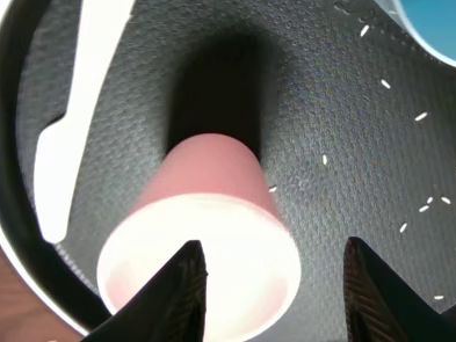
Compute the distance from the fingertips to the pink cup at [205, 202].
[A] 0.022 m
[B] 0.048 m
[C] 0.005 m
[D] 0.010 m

B

